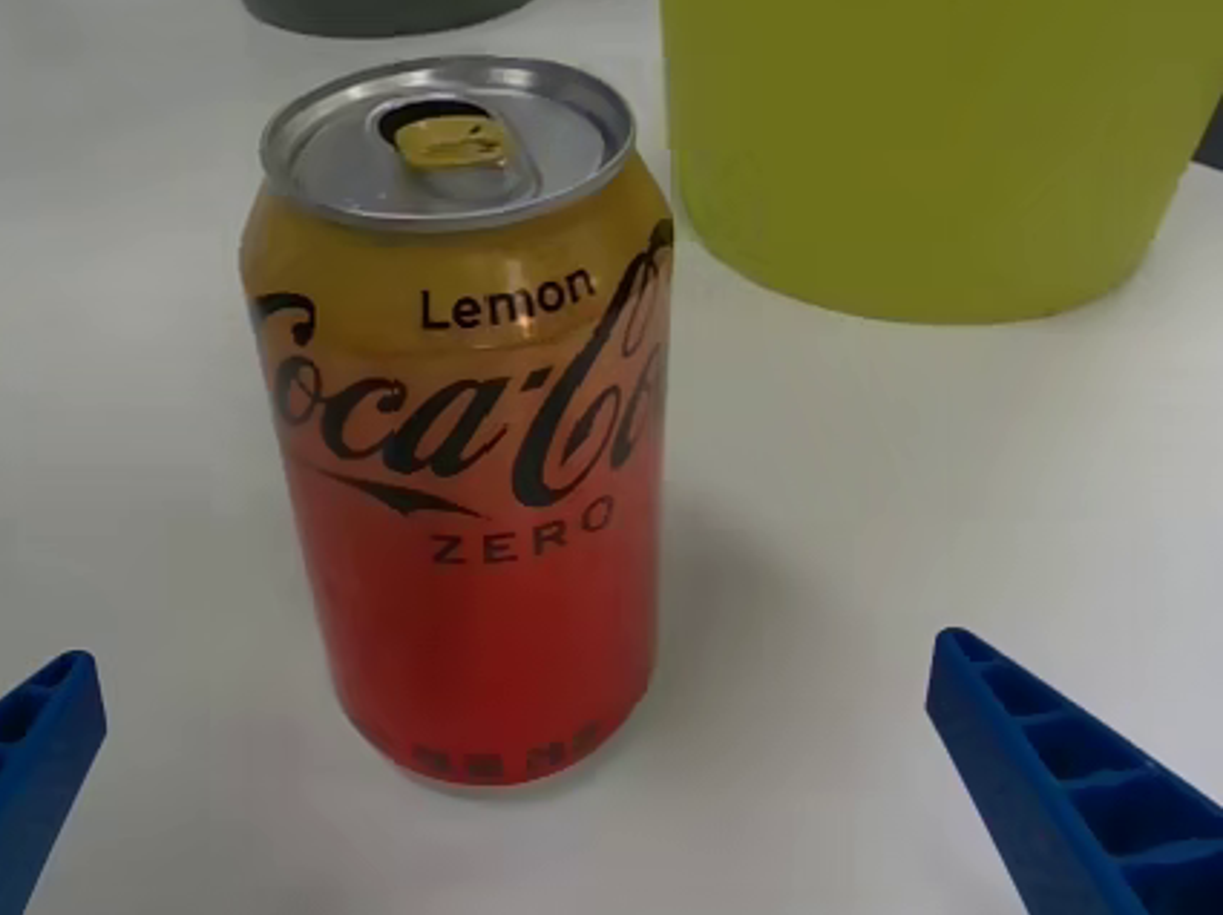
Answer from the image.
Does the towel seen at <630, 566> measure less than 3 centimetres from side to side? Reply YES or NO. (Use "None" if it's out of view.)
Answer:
None
